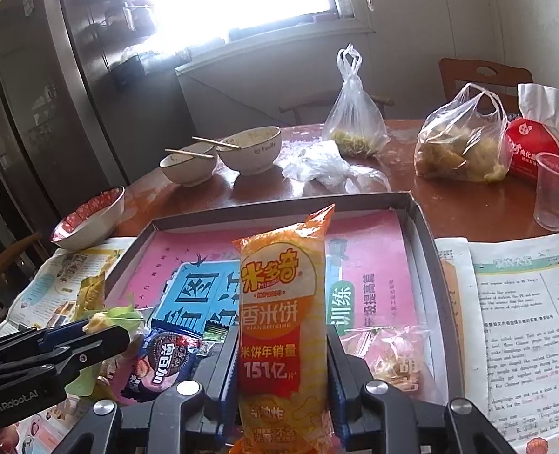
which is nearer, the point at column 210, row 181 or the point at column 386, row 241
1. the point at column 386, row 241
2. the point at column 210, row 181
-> 1
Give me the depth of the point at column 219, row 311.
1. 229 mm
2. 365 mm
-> 1
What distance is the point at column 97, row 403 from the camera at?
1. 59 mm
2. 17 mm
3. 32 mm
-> 1
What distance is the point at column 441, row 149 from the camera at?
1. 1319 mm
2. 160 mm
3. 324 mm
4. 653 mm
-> 3
